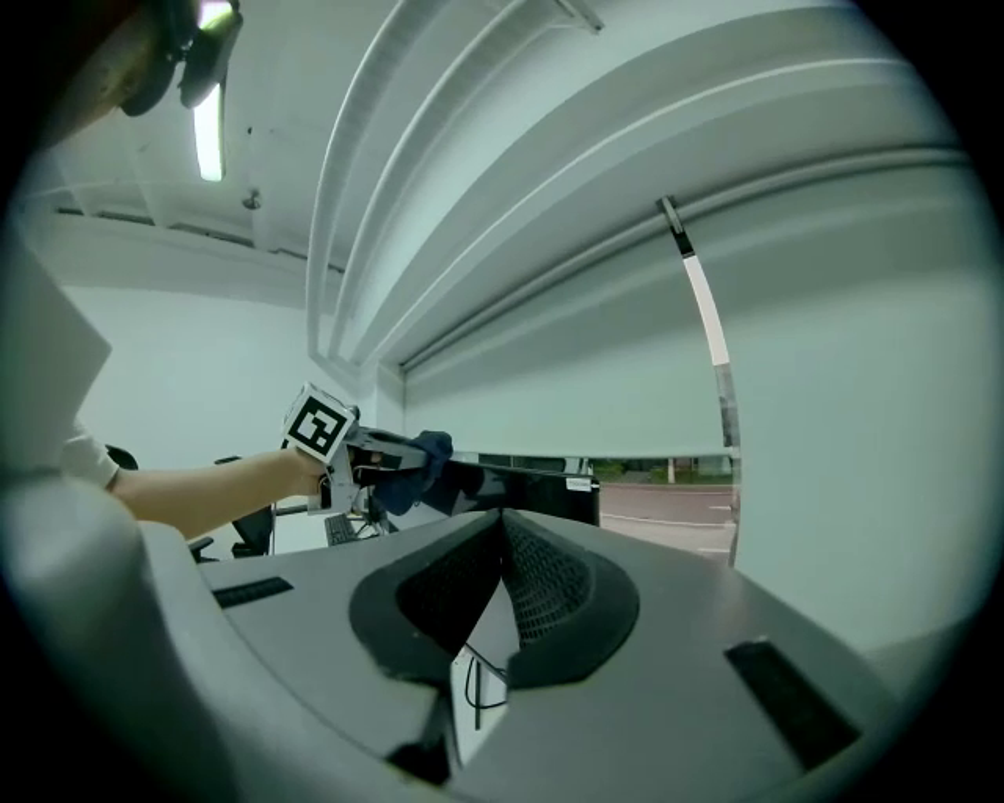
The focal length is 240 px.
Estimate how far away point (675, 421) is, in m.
0.468
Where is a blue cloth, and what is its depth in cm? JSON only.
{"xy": [399, 491], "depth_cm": 30.6}
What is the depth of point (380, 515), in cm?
104.2
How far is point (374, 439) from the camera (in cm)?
29.8
